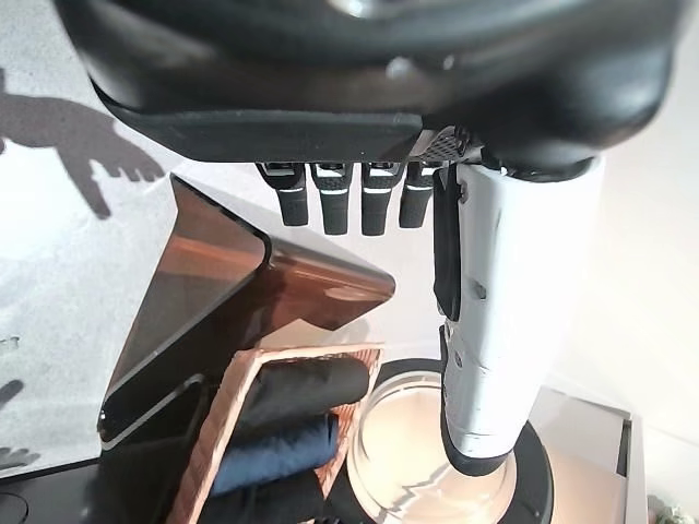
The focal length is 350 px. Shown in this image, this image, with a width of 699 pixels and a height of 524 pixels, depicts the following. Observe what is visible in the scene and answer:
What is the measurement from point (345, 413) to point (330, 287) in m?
0.204

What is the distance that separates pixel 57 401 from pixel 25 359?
0.266 feet

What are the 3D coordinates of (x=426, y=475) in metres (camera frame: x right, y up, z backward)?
(0.108, -0.354, -0.571)

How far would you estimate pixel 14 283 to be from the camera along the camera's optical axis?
1.553 feet

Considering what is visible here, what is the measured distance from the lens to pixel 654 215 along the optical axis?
1387 millimetres

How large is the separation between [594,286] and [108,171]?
1.849m

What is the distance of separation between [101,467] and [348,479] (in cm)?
38.0

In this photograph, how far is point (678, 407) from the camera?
1316 mm

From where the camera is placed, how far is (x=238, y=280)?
0.391 metres

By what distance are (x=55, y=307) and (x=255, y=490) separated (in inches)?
15.27

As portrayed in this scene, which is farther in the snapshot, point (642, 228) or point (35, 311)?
point (642, 228)

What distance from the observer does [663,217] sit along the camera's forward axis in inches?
53.47

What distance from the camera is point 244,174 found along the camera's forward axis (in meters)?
0.729

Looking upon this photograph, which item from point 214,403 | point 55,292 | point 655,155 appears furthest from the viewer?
point 655,155

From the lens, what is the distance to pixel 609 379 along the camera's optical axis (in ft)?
5.081

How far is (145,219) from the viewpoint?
606mm

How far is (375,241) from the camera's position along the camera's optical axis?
1146mm

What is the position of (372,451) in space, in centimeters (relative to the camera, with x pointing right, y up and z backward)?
(2.3, -33.5, -60.8)

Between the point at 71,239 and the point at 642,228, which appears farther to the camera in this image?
the point at 642,228

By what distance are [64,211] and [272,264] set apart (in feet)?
1.238

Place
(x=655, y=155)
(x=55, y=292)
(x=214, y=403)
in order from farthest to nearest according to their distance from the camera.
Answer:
(x=655, y=155) → (x=55, y=292) → (x=214, y=403)

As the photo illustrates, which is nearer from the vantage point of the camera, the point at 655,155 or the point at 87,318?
the point at 87,318

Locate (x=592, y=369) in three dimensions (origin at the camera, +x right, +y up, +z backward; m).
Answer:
(1.076, -0.520, -1.628)
